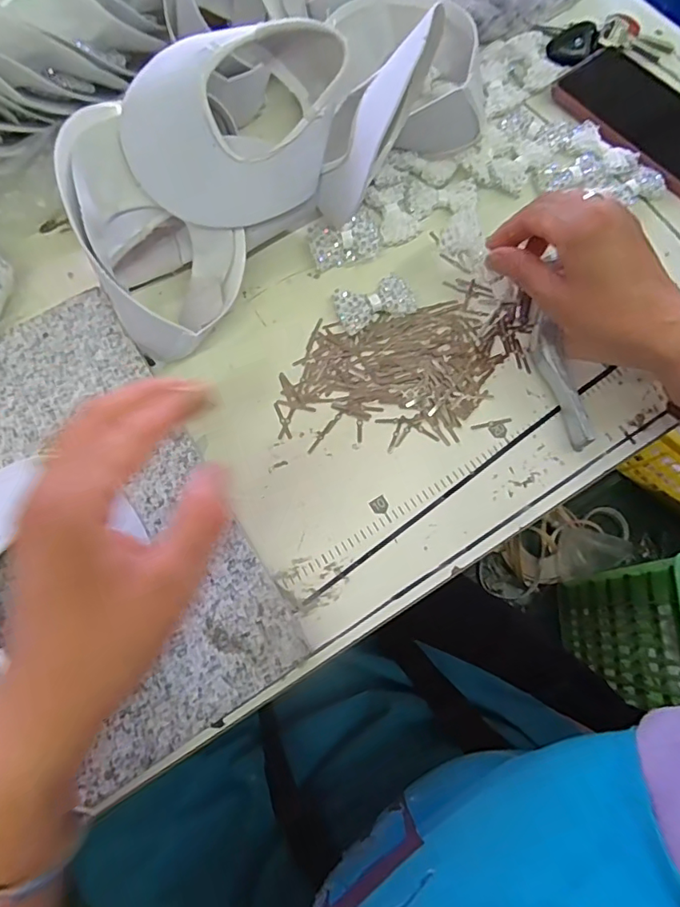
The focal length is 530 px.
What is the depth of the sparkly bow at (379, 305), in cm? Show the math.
Edges: (336, 317), (410, 288)
True span ≈ 6.0 cm
Span in the image = sqrt((410 - 336)^2 + (317 - 288)^2) = 79 px
Distance from the camera = focal length * true span / span in the image = 530 * 6.0 / 79 = 40.3 cm
